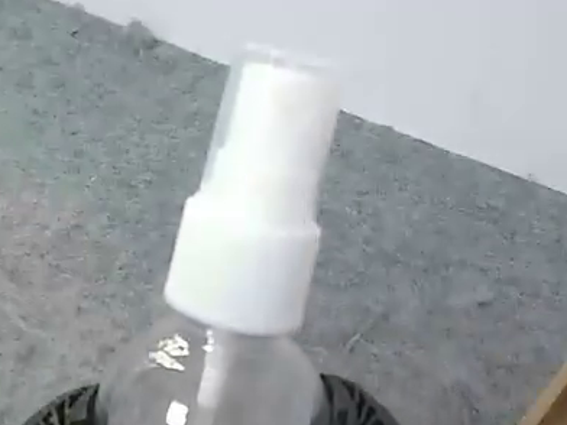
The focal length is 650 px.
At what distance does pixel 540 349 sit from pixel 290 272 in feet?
1.175

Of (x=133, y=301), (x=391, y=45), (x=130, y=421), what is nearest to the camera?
(x=130, y=421)

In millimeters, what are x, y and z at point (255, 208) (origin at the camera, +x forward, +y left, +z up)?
(109, 5, 1)

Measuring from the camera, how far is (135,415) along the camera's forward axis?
11.2 cm

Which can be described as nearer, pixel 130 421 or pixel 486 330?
pixel 130 421

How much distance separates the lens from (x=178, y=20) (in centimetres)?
60.6

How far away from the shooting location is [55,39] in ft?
1.936

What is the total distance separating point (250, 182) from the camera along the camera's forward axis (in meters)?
0.109

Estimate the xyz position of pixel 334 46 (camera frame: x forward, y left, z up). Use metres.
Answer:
(0.562, -0.042, 0.137)

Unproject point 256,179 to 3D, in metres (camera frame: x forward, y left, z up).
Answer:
(0.109, 0.004, 0.005)

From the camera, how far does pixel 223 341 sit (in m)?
0.110

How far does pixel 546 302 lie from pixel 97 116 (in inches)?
14.14

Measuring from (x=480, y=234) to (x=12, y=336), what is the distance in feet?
1.061

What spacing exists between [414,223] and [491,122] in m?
0.122

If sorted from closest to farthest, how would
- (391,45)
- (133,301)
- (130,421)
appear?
(130,421)
(133,301)
(391,45)

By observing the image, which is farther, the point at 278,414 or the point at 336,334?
the point at 336,334

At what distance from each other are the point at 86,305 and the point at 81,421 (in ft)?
0.948

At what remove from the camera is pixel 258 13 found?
1.877 ft

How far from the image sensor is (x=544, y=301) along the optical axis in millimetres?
445

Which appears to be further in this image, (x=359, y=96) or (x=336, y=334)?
(x=359, y=96)

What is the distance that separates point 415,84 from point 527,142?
9.9 centimetres

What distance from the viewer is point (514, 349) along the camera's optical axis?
419 mm

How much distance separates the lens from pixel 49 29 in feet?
1.963
